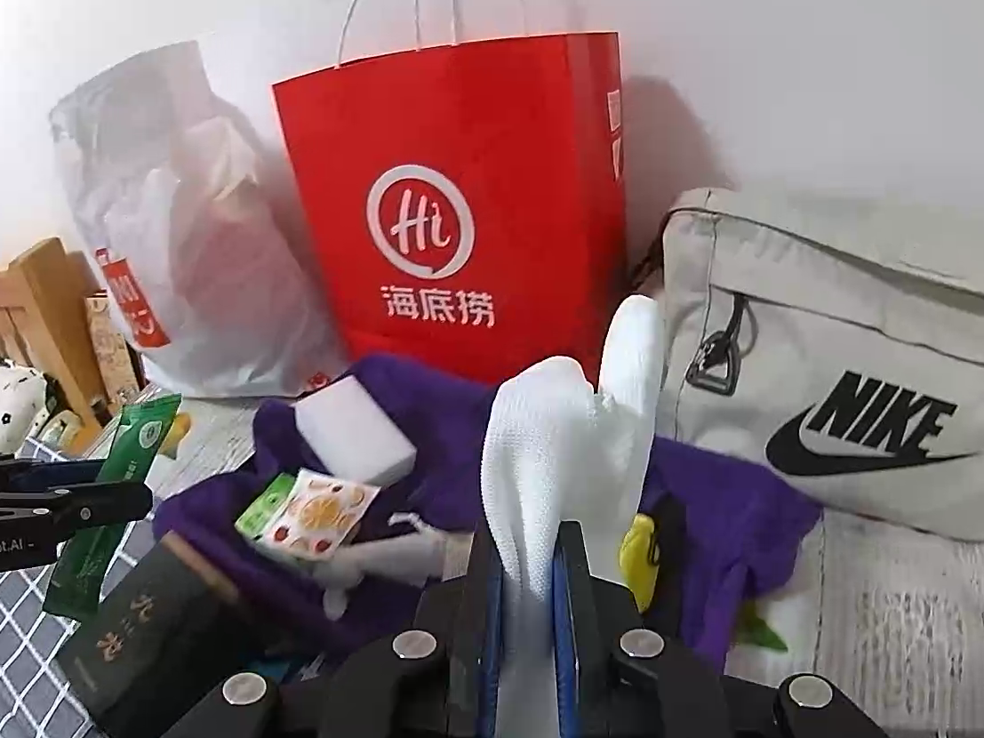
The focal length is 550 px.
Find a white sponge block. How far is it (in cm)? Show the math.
Pixel: (349, 432)
Opposite edges: (323, 462), (383, 411)
Span in the image = sqrt((383 - 323)^2 + (462 - 411)^2) = 79 px
Real span: about 5.6 cm
Depth = focal length * real span / span in the image = 550 * 5.6 / 79 = 39.0 cm
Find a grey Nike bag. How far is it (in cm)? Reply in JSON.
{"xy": [893, 356], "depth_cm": 27.3}
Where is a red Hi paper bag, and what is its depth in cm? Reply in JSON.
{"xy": [459, 176], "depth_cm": 32.7}
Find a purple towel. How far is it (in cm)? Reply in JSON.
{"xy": [749, 521], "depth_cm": 29.3}
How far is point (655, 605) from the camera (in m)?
0.287
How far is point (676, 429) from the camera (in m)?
0.357
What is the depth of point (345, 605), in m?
0.299
